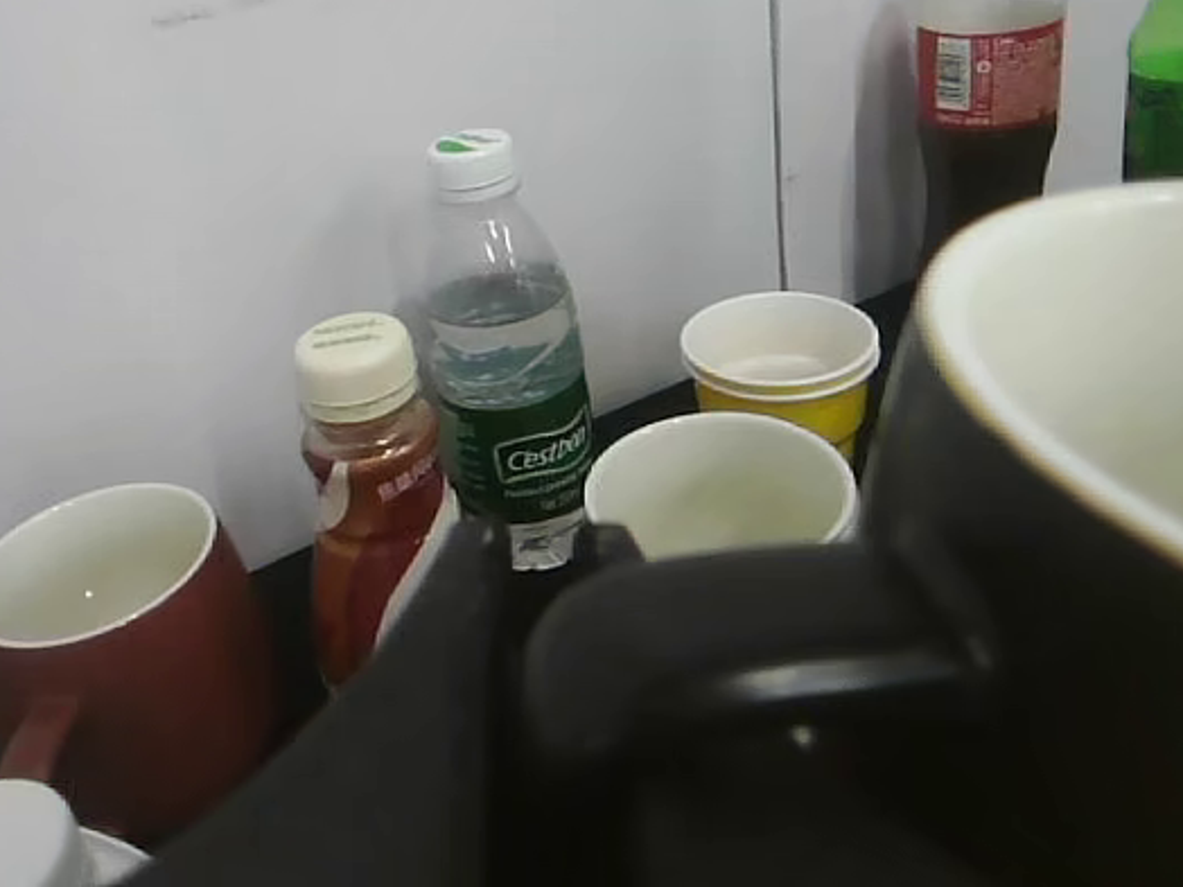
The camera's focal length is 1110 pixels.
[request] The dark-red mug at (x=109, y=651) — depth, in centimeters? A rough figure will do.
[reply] Approx. 31 centimeters
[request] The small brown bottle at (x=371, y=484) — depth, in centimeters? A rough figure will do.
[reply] Approx. 29 centimeters
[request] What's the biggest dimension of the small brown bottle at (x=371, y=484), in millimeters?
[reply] Approx. 79 millimeters
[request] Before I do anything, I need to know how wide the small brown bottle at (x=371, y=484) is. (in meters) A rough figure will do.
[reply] Approx. 0.03 meters
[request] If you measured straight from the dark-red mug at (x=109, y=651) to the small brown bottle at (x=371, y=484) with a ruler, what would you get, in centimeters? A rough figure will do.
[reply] Approx. 9 centimeters
